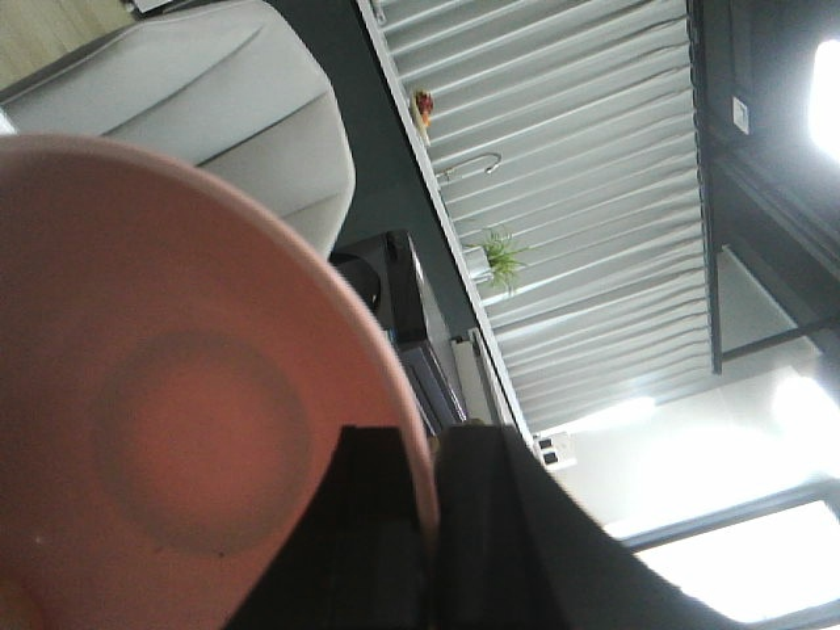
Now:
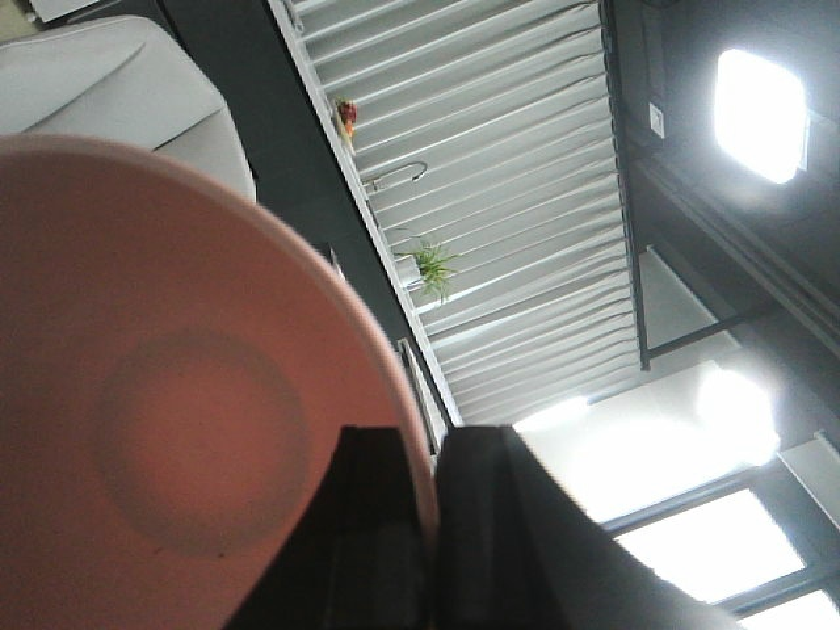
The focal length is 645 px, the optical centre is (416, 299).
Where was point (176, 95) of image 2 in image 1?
[287, 77]
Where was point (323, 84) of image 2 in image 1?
[401, 75]
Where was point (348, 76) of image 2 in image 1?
[426, 67]
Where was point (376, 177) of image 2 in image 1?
[449, 168]
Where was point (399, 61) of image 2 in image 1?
[478, 50]
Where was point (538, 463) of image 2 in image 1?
on the gripper
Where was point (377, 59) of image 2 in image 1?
[455, 49]
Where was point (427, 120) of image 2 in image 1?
[502, 110]
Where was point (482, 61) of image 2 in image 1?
[562, 51]
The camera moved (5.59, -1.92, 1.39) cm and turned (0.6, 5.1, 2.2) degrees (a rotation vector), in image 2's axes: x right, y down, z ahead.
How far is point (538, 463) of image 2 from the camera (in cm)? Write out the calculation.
Same point in image 1: it moves with the camera, so can't triangulate
Depth by eye ≈ 9.9 cm
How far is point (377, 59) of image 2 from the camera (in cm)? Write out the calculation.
Same point in image 1: (455, 49)
Lens distortion: small
Without the rotation = (455, 49) rotated by (-0.6, -5.1, -2.2) degrees = (388, 57)
Parallax in x = 388 - 377 = 11 px
Pixels from centre = 388 - 416 = -28 px
Depth = (focal length × move right - pixels from centre × move ahead) / parallax = (645 × 5.59 - (-28) × 1.39) / 11 = (3605.55 - (-38.92)) / 11 = 3644.47 / 11 = 331.3 cm
